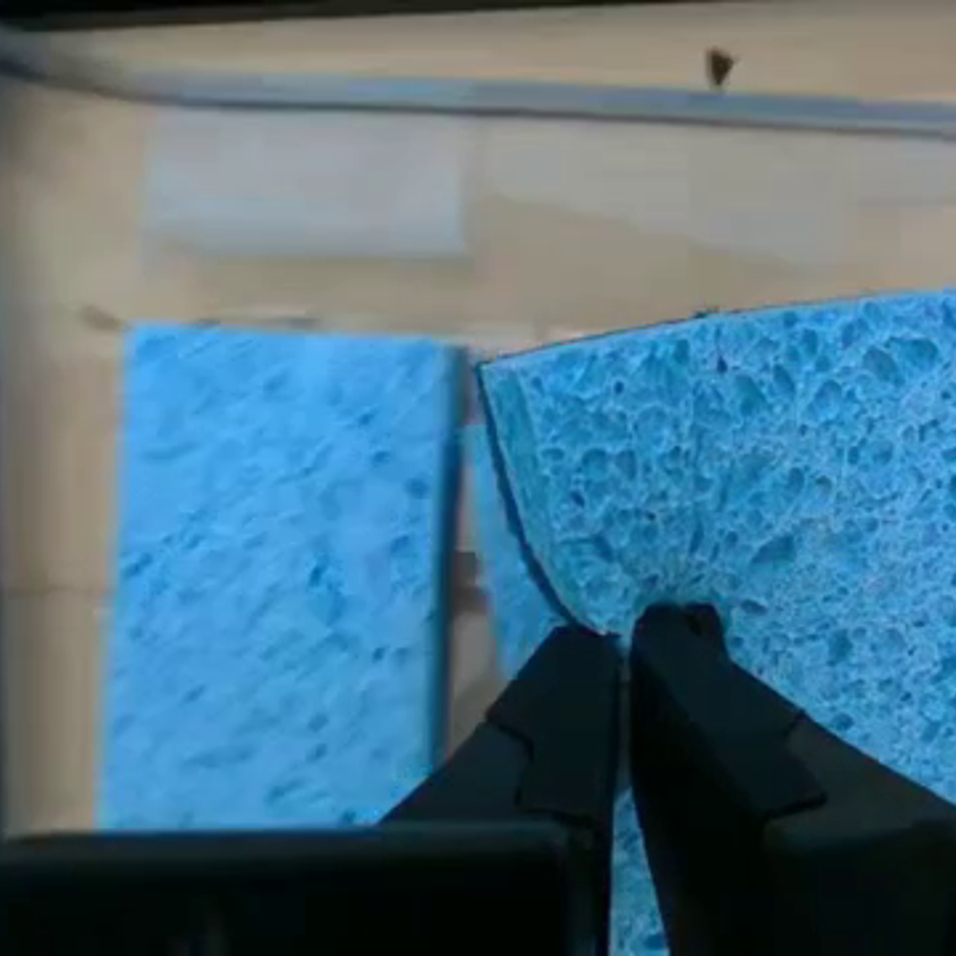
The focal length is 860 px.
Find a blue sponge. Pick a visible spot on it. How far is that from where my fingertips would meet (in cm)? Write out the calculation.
Where the fingertips would meet: at (604, 636), depth ≈ 11.0 cm
Blue sponge: at (280, 628), depth ≈ 14.5 cm
Ahead = object depth − fingertip depth = 14.5 − 11.0 = 3.5 cm
Right of the fingertips ≈ -5.1 cm
Down from the fingertips ≈ 0.5 cm
Total distance = √(ahead² + right² + down²) = √(3.5² + (-5.1)² + 0.5²) = 6.2 cm
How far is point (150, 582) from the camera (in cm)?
14.5
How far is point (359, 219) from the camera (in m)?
0.157
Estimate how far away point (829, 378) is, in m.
0.102
